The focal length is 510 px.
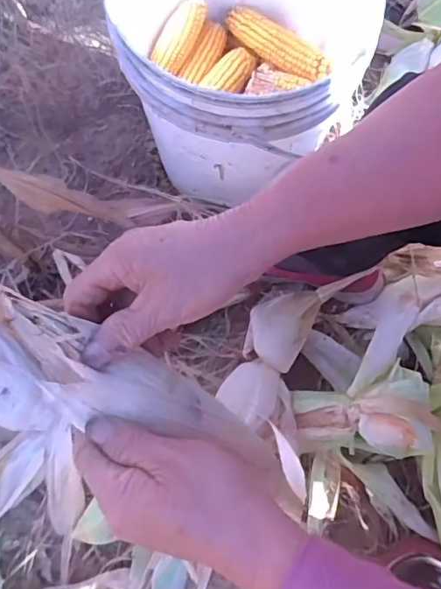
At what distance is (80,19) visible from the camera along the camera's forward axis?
3.223 feet

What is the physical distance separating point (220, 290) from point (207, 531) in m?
0.125

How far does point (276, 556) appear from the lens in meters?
0.280

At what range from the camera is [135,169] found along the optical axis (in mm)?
859

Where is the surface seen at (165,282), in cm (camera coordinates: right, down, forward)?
(-3.0, -0.9, 30.1)

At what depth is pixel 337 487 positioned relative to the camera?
0.705 meters

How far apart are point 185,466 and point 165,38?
58.3cm

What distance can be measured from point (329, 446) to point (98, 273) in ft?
1.517

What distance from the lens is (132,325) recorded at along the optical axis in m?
0.308

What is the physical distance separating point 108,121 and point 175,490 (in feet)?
2.547

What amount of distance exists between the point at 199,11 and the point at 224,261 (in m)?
0.532

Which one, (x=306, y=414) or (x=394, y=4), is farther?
(x=394, y=4)

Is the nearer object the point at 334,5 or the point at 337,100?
the point at 334,5

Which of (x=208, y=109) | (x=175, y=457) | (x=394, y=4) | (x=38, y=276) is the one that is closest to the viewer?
(x=175, y=457)

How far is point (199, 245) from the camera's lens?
0.295 m

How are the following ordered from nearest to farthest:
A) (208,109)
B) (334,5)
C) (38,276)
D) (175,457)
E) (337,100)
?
(175,457) < (208,109) < (334,5) < (337,100) < (38,276)

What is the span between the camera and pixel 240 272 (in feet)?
0.994

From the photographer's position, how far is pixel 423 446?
2.004 ft

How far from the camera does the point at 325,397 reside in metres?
0.655

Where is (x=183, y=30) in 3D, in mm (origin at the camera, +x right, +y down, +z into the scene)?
(-51, -370, 674)

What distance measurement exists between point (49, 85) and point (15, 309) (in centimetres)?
71.4

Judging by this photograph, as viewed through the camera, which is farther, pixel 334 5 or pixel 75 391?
pixel 334 5

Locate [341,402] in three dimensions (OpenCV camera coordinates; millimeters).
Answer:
(152, 127, 645)
